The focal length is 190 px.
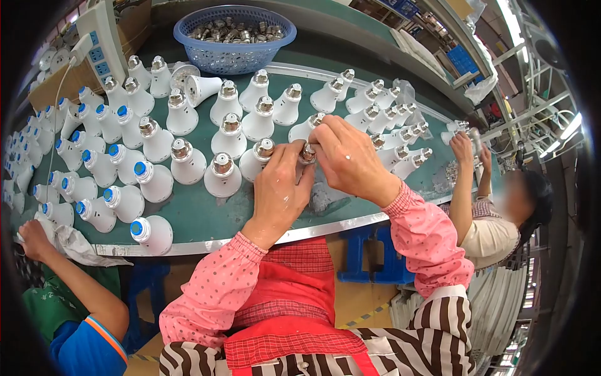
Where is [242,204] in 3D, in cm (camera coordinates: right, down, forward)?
(-9.1, 2.2, 31.7)

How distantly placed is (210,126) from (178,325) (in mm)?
341

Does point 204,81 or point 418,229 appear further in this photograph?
point 204,81

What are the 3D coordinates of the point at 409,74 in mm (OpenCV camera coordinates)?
(597, -618, 748)

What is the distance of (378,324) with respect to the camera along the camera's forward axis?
1.190 meters

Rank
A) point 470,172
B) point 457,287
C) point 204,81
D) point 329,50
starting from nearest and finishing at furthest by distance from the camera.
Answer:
point 457,287 → point 204,81 → point 470,172 → point 329,50

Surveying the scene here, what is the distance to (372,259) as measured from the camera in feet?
4.248

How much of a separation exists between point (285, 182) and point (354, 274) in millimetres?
993

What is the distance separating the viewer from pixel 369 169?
0.232 metres

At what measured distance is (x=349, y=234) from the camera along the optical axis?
1.108 meters

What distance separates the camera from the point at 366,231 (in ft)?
3.399

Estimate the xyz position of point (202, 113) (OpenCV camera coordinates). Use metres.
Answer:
(-0.184, -0.152, 0.323)

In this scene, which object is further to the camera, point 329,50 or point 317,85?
point 329,50

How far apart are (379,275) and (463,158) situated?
0.716 meters

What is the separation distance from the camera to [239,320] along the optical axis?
1.017 ft

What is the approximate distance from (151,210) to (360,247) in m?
1.023

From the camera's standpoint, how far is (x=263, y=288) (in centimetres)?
37.6

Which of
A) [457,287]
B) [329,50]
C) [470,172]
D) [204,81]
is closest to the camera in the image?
[457,287]

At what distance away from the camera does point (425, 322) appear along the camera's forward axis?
183 millimetres

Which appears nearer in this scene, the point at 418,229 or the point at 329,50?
the point at 418,229

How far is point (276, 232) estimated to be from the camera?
25.6cm

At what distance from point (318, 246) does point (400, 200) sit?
1.023ft

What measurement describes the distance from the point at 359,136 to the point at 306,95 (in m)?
0.263
